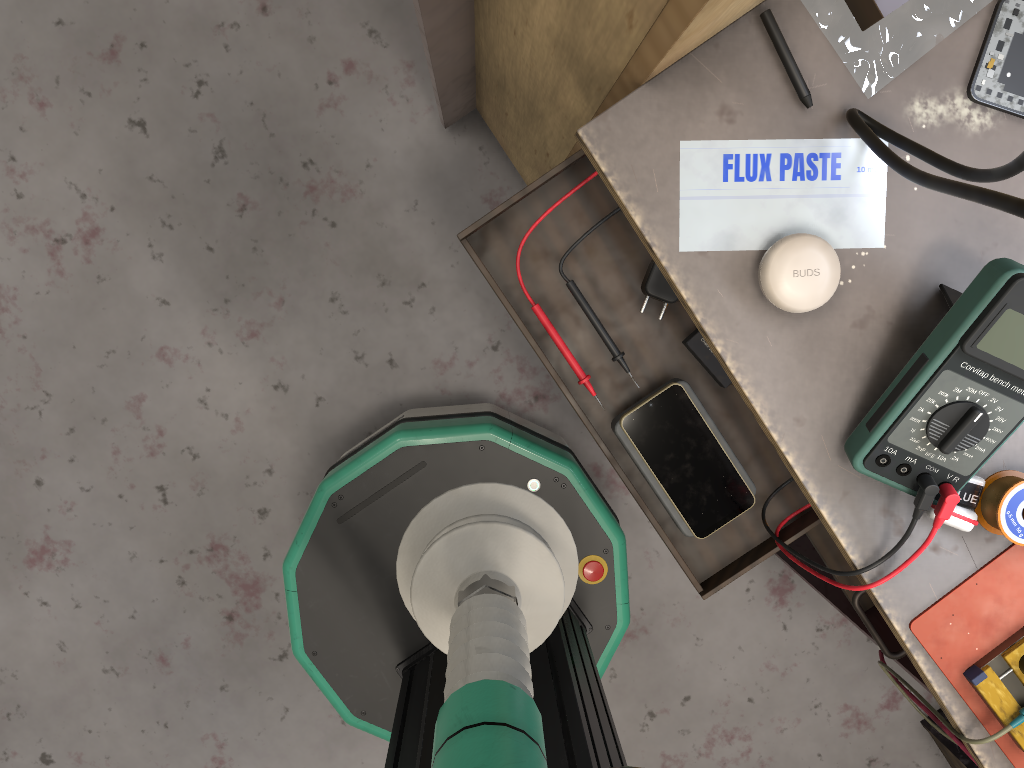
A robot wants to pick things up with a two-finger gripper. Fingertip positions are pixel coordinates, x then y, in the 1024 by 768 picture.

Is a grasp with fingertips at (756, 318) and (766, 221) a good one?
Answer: No

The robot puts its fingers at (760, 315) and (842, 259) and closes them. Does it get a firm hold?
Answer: No

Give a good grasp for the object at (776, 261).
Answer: [[764, 220], [819, 326]]

